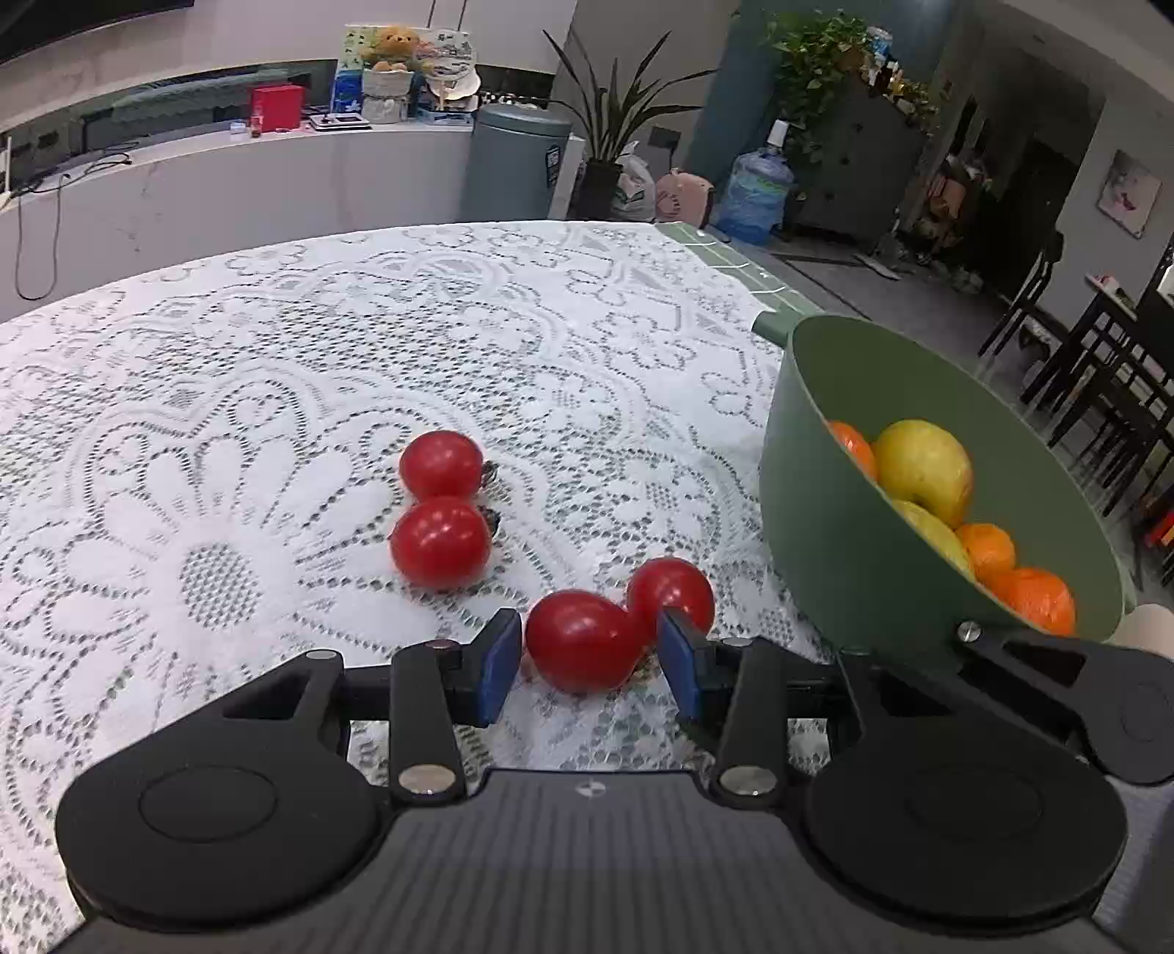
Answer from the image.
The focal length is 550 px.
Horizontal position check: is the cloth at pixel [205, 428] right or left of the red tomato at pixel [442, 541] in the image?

left

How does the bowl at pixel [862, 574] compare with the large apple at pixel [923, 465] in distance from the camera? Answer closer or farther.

closer

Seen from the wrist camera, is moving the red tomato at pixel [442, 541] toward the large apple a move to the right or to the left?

right

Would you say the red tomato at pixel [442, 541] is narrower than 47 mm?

Yep.

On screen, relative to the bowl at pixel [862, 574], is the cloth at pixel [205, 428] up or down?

up

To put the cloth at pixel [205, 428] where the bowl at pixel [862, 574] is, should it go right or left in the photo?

right

